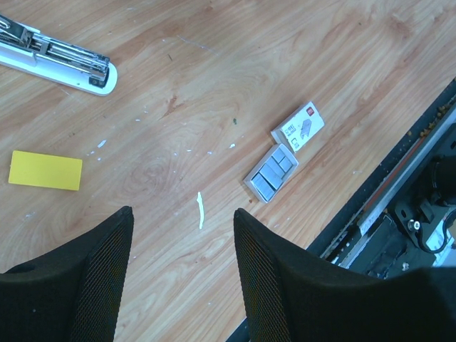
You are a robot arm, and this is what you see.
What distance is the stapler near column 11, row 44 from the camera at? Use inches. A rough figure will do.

around 8 in

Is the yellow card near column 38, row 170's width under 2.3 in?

yes

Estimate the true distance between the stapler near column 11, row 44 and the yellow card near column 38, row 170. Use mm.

around 91 mm

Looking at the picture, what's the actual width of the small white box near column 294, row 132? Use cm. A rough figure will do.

around 3 cm

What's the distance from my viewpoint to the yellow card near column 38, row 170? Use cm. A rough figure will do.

around 23 cm

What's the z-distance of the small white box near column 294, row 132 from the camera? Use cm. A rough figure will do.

around 31 cm

